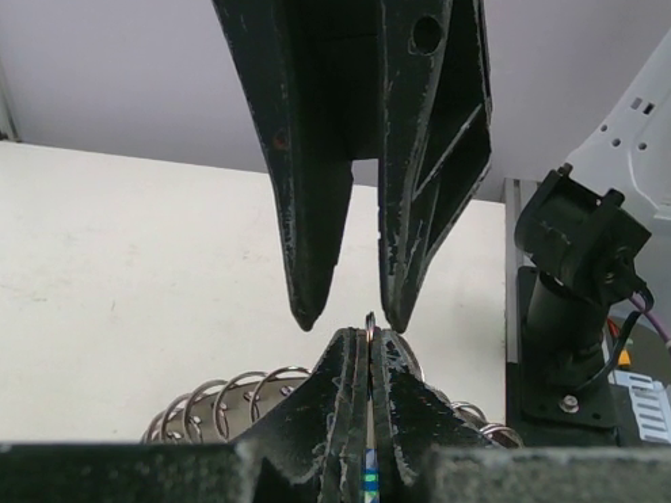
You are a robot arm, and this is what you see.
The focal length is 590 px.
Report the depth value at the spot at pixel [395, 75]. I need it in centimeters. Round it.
From where the picture was taken, the spot at pixel [395, 75] is about 16 centimeters away.
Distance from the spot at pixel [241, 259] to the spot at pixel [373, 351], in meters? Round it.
The spot at pixel [373, 351] and the spot at pixel [241, 259] are 0.49 meters apart.
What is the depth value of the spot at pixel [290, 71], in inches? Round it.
Along the camera's viewing axis, the spot at pixel [290, 71] is 6 inches out.
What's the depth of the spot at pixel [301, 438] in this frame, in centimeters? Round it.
In this image, the depth of the spot at pixel [301, 438] is roughly 8 centimeters.
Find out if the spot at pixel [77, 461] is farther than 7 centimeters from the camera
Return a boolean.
False
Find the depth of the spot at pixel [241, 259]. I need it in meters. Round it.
In this image, the depth of the spot at pixel [241, 259] is roughly 0.60 meters.
